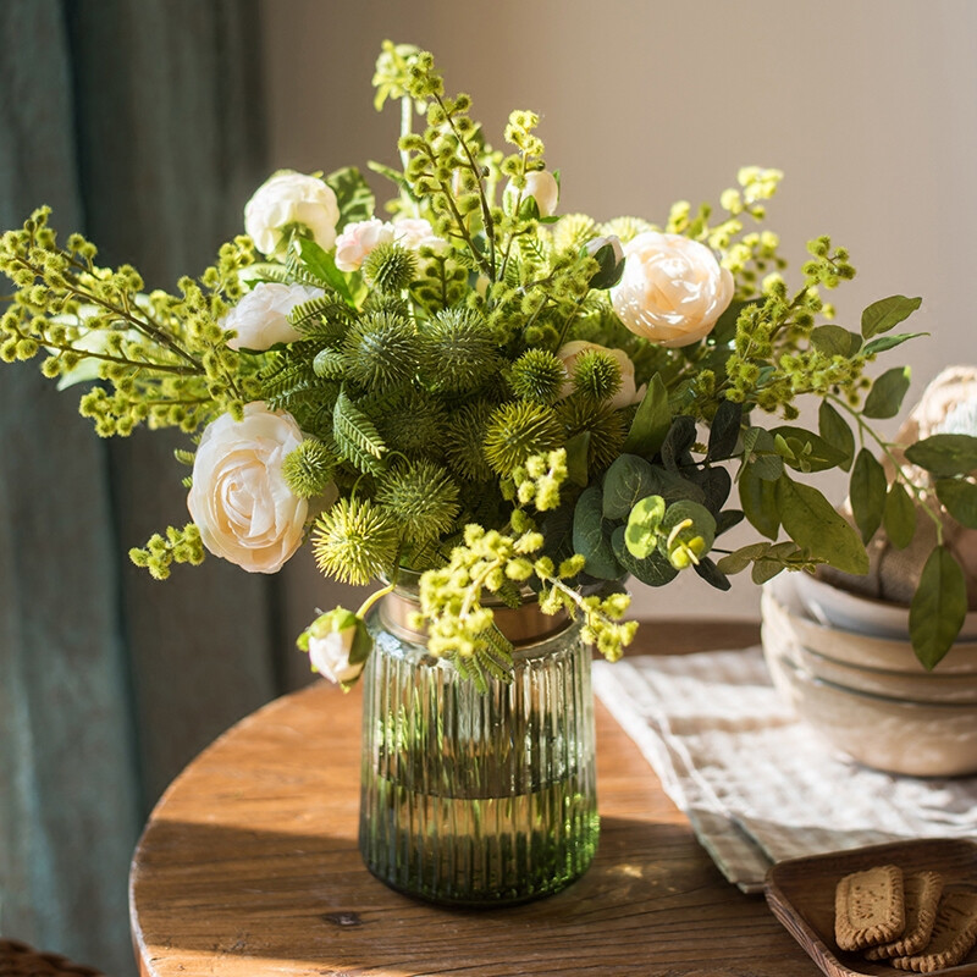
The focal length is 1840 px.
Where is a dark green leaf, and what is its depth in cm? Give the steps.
Location: (937, 607)
Opposite edges: (927, 667), (947, 550)
Size in pixels = sqrt((947 - 927)^2 + (667 - 550)^2) = 119 px
Physical size: about 7.5 cm
Distance = focal length * physical size / size in pixels = 1840 * 7.5 / 119 = 116.0 cm
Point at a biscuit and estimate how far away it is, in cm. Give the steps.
Location: (868, 907)
Opposite edges: (846, 949), (892, 865)
Size in pixels = sqrt((892 - 846)^2 + (949 - 865)^2) = 96 px
Physical size: about 6.0 cm
Distance = focal length * physical size / size in pixels = 1840 * 6.0 / 96 = 115.0 cm
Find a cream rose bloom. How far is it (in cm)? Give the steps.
Location: (248, 490)
Opposite edges: (244, 407), (252, 572)
Size in pixels = sqrt((252 - 244)^2 + (572 - 407)^2) = 165 px
Physical size: about 9.3 cm
Distance = focal length * physical size / size in pixels = 1840 * 9.3 / 165 = 103.7 cm
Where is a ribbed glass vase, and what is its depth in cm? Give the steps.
Location: (479, 765)
Opposite edges: (484, 904), (496, 611)
Size in pixels = sqrt((496 - 484)^2 + (904 - 611)^2) = 293 px
Physical size: about 18.8 cm
Distance = focal length * physical size / size in pixels = 1840 * 18.8 / 293 = 118.1 cm
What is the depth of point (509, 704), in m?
1.166
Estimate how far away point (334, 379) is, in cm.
107.1
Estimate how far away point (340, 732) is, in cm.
146.1
